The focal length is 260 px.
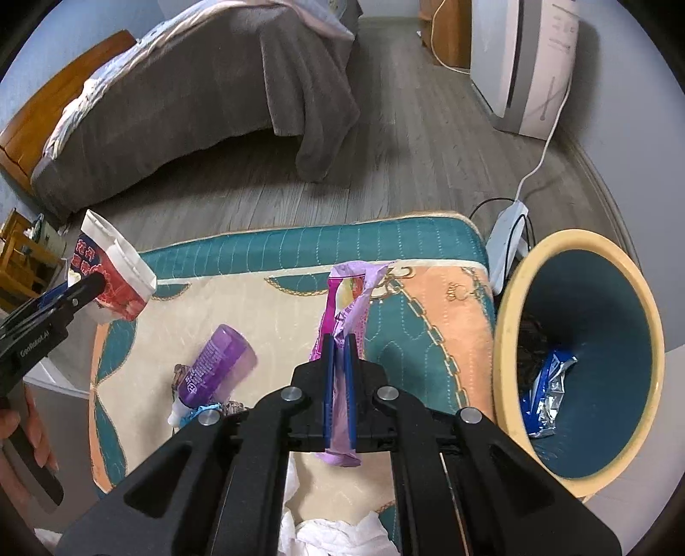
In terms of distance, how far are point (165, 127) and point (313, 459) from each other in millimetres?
841

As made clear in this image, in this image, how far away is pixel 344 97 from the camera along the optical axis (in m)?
0.57

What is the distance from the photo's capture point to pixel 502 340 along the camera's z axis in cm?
16.1

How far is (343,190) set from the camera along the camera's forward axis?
2.014 ft

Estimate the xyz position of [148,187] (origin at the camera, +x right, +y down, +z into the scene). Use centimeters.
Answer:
(-79.2, -38.5, 83.5)

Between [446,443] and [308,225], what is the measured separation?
56.0 centimetres

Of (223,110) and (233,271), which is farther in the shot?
(223,110)

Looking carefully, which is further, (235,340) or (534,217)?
(534,217)

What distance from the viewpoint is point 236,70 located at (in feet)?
1.33

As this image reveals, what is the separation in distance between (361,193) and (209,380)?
0.52 metres

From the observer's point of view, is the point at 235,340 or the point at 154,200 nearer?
the point at 235,340

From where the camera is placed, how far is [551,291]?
0.24 metres

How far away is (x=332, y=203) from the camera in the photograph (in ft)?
1.97

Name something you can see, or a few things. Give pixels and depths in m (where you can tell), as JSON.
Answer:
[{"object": "rug", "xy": [449, 308], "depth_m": 0.210}, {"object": "purple bottle", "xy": [218, 368], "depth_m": 0.208}, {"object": "thin purple wrapper", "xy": [346, 300]}, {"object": "blue foil packet", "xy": [546, 389], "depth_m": 0.275}, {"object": "yellow-rimmed teal bin", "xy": [509, 308], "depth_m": 0.169}]

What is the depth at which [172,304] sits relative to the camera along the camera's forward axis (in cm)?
27.0

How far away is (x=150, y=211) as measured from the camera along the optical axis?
75.7 cm

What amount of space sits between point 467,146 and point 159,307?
2.659 ft

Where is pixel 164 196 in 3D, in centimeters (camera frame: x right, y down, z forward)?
(-63.9, -30.7, 77.4)
